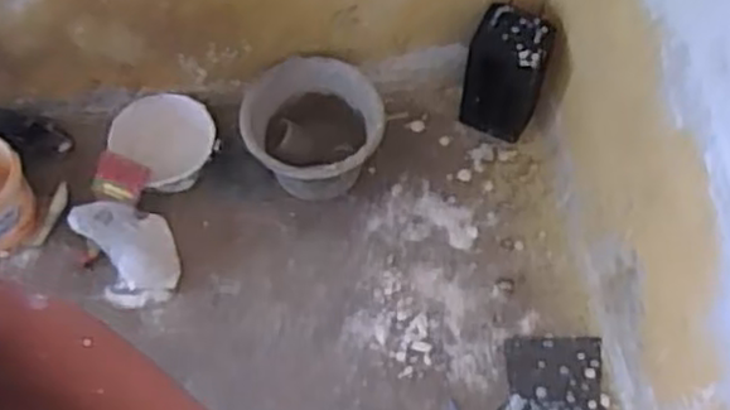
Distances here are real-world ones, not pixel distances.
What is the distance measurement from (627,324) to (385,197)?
1.709 ft

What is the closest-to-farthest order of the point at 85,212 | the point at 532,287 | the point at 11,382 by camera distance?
the point at 11,382, the point at 85,212, the point at 532,287

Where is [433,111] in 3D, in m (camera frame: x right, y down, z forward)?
(0.144, -0.197, 1.839)

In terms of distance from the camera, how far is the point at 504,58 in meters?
1.554

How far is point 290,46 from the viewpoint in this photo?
5.212ft

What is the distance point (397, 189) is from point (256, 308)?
36.0 cm

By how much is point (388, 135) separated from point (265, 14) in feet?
1.170

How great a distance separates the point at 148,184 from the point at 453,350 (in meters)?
0.627

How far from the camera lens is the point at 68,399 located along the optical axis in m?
0.441

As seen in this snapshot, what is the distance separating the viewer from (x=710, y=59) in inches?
40.17

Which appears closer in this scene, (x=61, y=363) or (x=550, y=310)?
(x=61, y=363)

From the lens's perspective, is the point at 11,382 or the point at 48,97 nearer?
the point at 11,382

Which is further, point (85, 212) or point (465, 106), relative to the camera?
point (465, 106)

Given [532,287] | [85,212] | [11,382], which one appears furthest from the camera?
[532,287]

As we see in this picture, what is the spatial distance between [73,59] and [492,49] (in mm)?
747

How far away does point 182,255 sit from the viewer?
1603 mm

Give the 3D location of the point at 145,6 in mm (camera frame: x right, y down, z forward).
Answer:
(-367, -331, 1476)

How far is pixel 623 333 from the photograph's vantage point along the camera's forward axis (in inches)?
56.02

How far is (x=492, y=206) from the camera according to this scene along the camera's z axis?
1680 mm

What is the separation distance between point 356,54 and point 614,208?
54.8 centimetres

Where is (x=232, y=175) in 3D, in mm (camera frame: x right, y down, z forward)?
(-253, -56, 1684)

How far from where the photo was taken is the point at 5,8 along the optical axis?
1406 millimetres

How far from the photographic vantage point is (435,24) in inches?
62.51
